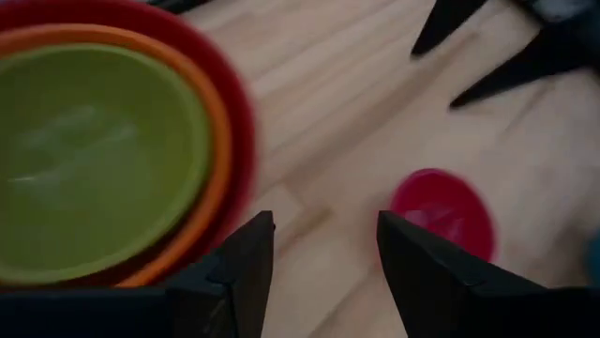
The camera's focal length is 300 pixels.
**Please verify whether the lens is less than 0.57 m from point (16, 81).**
yes

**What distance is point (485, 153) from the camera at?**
0.425 m

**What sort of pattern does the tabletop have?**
Wood grain in strips

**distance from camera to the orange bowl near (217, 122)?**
0.249 m

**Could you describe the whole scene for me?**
Nested green, orange and red bowls sit on a light wooden surface at the left, with a small pinkish-red round item to the right. Black gripper fingers reach in from the bottom edge, and more dark pointed fingers show at the upper right. The picture is rather dim and blurry.

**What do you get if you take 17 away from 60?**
43

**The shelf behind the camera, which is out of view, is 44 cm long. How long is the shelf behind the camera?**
44 cm

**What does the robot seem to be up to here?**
It seems to be handling or sorting colourful bowls and cups on a table.

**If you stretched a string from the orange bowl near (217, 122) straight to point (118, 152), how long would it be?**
0.098 m

